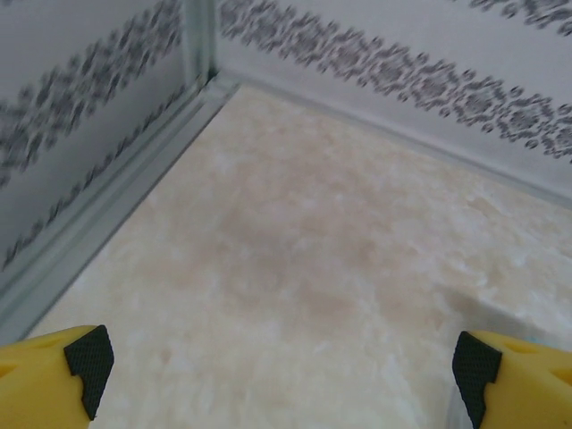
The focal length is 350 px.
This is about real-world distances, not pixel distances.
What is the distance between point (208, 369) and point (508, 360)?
262 millimetres

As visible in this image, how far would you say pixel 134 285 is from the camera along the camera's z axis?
325mm

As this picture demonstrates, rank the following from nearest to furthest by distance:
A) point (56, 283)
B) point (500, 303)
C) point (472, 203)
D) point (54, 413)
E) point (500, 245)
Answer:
point (54, 413), point (56, 283), point (500, 303), point (500, 245), point (472, 203)

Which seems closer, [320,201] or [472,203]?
[320,201]

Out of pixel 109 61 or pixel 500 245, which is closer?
pixel 109 61

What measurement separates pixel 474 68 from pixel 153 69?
40.5 centimetres

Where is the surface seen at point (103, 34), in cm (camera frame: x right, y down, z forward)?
(-18.4, -19.0, 36.1)

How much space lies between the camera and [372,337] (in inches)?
12.87

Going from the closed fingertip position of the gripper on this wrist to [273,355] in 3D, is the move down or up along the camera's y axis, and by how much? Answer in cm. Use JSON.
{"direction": "down", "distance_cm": 8.6}

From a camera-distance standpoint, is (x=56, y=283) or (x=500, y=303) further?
(x=500, y=303)

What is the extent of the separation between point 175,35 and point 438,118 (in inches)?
14.99

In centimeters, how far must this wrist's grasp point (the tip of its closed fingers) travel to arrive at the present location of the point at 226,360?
22.7

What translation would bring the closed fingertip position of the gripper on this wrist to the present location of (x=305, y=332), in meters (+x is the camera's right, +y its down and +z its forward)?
(0.022, 0.071, 0.228)

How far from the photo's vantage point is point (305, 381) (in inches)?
11.70

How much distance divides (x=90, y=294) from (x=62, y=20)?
247mm

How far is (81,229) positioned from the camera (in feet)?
1.176

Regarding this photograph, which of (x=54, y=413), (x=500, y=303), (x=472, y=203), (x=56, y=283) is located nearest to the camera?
(x=54, y=413)

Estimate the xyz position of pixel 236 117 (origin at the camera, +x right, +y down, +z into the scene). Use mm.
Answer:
(-59, -135, 476)

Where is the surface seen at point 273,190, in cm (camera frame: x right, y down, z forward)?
(-0.7, -3.1, 41.2)

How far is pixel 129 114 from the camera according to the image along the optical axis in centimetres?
45.0

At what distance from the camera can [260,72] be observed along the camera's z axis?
0.538 m

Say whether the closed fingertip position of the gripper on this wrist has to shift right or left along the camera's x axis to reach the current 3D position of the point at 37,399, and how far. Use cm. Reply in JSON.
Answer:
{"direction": "left", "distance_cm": 4.8}

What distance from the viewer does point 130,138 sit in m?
0.468

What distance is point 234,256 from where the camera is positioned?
1.167ft

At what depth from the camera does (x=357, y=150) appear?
47.1 cm

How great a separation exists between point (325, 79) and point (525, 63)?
0.793 ft

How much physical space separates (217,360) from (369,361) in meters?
0.135
